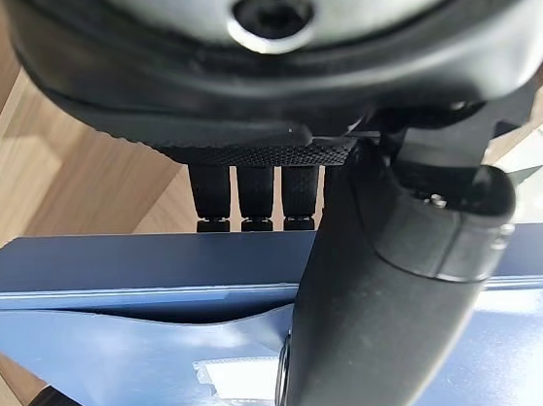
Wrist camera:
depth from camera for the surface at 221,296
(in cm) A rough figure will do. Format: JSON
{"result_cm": 11}

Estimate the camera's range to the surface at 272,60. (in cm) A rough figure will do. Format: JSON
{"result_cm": 5}

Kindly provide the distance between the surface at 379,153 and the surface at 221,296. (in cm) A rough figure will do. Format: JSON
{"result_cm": 8}

